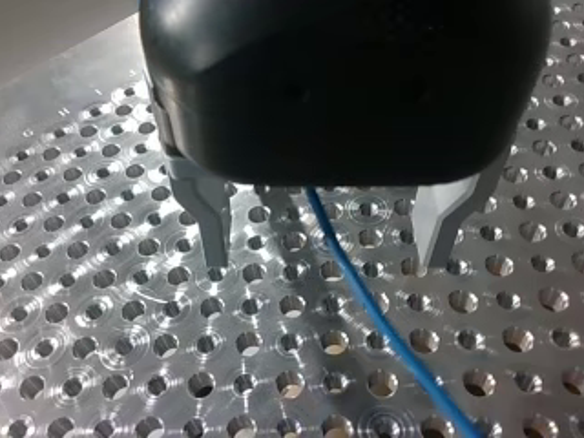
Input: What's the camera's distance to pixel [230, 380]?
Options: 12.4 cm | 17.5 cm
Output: 17.5 cm
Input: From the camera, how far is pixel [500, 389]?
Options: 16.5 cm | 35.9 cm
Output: 16.5 cm
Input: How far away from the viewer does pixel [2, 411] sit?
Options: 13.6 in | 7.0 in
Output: 7.0 in
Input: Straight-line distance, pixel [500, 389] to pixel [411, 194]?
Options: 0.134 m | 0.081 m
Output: 0.081 m
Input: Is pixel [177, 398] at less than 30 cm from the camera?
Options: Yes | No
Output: Yes
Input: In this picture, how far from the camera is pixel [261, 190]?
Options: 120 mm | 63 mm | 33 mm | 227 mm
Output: 227 mm
